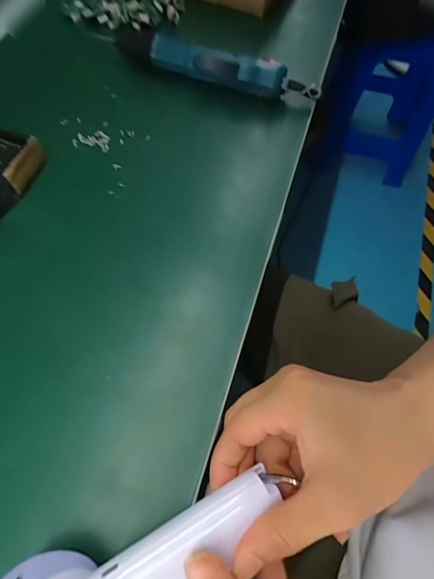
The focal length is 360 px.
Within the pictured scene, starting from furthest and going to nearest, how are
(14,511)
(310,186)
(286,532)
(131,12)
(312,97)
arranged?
(310,186)
(14,511)
(131,12)
(312,97)
(286,532)

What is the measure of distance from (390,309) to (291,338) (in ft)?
5.82

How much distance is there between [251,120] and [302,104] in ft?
0.19

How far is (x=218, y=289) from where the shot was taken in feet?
1.77

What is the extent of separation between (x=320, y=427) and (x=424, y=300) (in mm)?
1182

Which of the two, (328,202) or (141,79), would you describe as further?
(328,202)

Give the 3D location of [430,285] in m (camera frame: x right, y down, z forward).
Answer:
(0.702, -0.014, 1.168)

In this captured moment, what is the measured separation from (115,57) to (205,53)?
0.12 metres

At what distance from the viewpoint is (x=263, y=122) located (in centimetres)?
41.1

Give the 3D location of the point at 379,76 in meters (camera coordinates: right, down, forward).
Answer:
(0.615, -0.803, 1.342)

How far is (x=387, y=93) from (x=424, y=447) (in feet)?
5.28

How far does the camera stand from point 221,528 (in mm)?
194

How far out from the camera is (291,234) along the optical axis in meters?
1.67

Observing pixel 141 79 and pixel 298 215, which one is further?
pixel 298 215

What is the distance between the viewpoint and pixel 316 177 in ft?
4.57

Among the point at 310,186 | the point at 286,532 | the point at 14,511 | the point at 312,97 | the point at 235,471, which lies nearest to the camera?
the point at 286,532

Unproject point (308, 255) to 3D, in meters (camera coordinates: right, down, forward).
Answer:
(0.459, -0.172, 1.775)

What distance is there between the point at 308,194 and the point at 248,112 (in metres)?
1.15

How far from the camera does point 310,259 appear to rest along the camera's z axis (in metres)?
1.79

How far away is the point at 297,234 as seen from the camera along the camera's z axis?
65.84 inches

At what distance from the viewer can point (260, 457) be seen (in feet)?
0.78

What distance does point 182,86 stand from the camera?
1.324 feet

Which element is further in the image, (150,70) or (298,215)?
(298,215)
